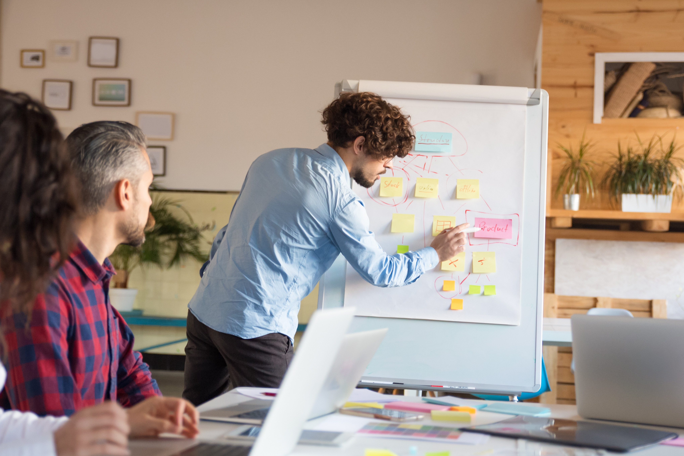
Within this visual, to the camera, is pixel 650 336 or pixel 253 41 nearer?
pixel 650 336

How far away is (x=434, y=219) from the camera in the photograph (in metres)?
2.40

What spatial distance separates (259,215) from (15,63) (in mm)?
4125

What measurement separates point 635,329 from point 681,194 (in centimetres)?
313

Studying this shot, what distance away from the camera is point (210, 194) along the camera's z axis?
5175 mm

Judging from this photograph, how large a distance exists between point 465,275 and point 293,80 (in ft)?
10.3

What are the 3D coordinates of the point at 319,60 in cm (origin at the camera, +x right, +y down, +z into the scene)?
(-15, -120, 514)

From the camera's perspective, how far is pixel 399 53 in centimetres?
504

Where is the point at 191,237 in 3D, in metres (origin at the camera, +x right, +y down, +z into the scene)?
(-1.08, 0.07, 5.14)

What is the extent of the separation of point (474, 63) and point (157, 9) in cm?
235

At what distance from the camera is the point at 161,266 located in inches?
202

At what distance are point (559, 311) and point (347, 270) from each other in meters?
2.31

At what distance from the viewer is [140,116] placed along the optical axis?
5.30 meters

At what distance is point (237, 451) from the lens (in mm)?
1029

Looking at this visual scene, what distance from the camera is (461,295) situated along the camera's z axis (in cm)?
236

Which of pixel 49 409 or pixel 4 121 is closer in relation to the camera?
pixel 4 121

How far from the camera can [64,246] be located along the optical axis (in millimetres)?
985

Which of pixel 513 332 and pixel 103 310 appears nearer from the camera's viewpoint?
pixel 103 310

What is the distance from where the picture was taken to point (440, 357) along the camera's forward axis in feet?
7.67

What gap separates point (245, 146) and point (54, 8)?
1793 mm

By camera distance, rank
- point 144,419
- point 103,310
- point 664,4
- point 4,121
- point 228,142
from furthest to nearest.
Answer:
point 228,142, point 664,4, point 103,310, point 144,419, point 4,121

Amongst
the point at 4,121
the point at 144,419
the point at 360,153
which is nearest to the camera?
the point at 4,121

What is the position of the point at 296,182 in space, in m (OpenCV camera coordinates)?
(-0.14, -0.14, 2.17)
